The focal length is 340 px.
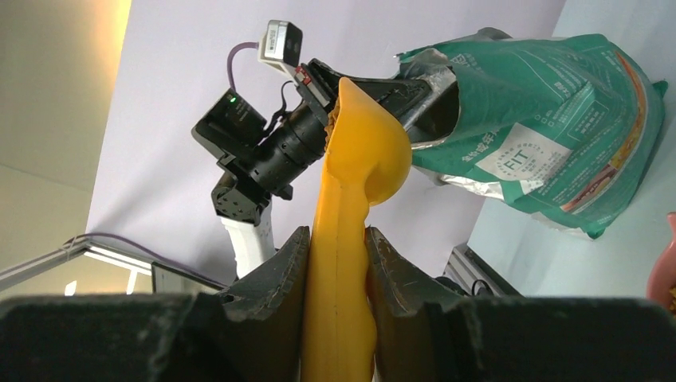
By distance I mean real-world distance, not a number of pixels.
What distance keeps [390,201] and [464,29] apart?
0.44 meters

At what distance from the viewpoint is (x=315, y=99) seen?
34.1 cm

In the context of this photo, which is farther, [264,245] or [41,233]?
[41,233]

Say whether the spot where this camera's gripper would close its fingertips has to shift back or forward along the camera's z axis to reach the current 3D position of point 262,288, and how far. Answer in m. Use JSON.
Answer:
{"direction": "back", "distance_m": 0.070}

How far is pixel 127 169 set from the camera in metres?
0.82

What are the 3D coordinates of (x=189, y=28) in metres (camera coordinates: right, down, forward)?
(-0.339, -0.369, 0.763)

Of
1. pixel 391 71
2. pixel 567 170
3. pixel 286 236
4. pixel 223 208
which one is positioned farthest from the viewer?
pixel 286 236

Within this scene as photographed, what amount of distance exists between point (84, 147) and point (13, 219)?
0.33 metres

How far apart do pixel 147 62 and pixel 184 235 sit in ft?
1.36

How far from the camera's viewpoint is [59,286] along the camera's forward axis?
0.83m

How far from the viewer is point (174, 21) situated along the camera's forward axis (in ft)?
2.49

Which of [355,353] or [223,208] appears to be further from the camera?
[223,208]

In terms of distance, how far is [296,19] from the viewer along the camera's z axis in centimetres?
78.8

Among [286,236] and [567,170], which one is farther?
[286,236]

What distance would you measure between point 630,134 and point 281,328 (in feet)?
1.21

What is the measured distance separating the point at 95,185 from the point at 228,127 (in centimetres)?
67.6

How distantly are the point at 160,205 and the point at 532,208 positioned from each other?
2.632 ft

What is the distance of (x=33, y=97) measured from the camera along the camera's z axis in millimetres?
903

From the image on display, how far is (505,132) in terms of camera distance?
25.8cm

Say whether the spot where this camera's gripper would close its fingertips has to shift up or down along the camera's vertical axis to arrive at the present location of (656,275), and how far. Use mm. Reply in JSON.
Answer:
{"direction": "down", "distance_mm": 56}

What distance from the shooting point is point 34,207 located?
970mm

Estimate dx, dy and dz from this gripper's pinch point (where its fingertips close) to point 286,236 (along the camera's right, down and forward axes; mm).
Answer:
(-138, 96, 730)

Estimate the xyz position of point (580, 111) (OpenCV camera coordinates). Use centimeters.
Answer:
(18.0, -6.1, 25.4)

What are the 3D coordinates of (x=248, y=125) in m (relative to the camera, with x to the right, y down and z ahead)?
(-0.097, -0.071, 0.359)

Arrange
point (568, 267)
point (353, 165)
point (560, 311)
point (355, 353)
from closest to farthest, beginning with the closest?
point (560, 311)
point (355, 353)
point (353, 165)
point (568, 267)

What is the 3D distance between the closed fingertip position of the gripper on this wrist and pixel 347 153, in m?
0.04

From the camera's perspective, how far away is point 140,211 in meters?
0.83
